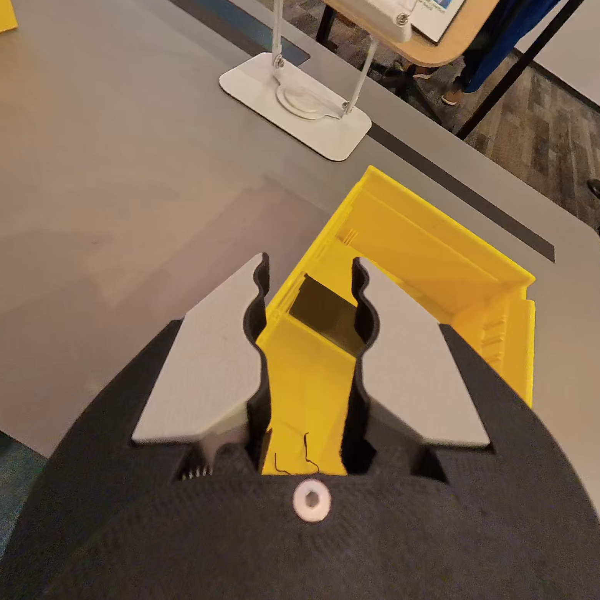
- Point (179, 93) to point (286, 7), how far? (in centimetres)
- 244.9 centimetres
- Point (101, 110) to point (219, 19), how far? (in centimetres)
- 33.5 centimetres
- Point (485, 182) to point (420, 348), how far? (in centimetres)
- 63.3 centimetres
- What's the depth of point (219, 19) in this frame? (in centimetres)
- 53.6 centimetres
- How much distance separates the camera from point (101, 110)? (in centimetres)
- 36.9 centimetres
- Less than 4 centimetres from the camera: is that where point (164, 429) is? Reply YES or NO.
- NO
